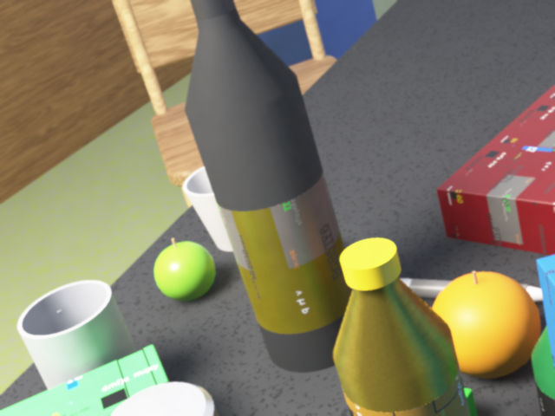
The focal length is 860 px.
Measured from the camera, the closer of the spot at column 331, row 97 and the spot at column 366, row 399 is the spot at column 366, row 399.
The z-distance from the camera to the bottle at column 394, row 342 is 45cm.
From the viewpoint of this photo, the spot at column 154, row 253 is 98cm away.
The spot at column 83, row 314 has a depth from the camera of 72cm.
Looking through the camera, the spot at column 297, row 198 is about 64cm away.
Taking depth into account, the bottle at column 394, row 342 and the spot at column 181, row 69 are 345cm apart.
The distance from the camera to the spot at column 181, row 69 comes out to 380cm.
